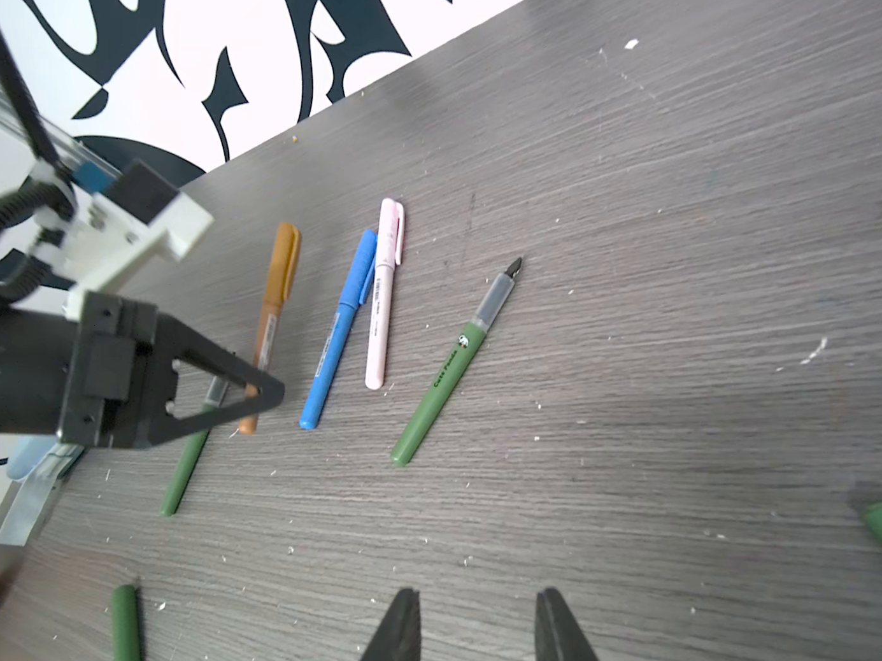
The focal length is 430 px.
Work out how the tool tip must move in its own frame to touch the pale pink pen near (390,244). Answer in cm. Leave out the unit. Positive means right and down and forward. [-6.9, -2.4, 23.9]
Which way is the blue pen near (356,289) from the gripper, left or right? left
How big is the sideways gap from the hand to the green pen near (470,339), and which way, in cm? Leave out the unit. Positive means right. -0.9
Give the depth of the green pen near (470,339) relative to the camera. Answer in cm. Leave out the unit. 23.1
Question for the scene: gripper goes 44 cm ahead in its facing direction — is the blue pen near (356,289) still beyond it? Return a boolean. false
